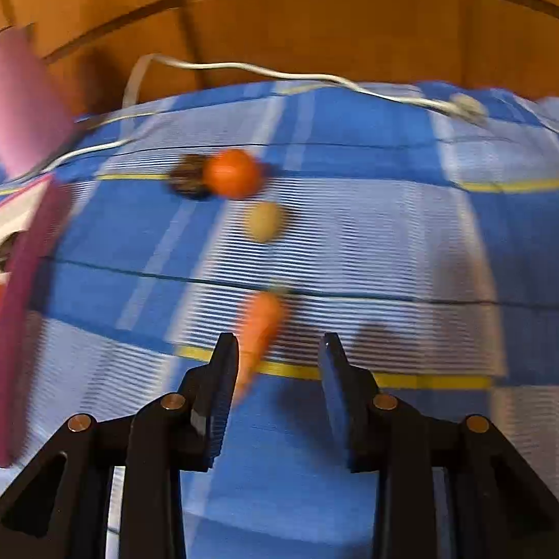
To make space for a caption beside the dark fruit at (x=188, y=176), away from the plug, should the image be padded on the left or right edge?
Left
Which direction, left or right as seen by the camera, moves the plug horizontally farther from the dark fruit at (x=188, y=176)?
Right
With y measured upward from the image's bottom edge, which of the carrot or the dark fruit at (x=188, y=176) comes first when sorting by y ascending?
The carrot
If a ripple spread out evenly in all directions from the camera, which object would it pass first, the carrot or the plug?
The carrot
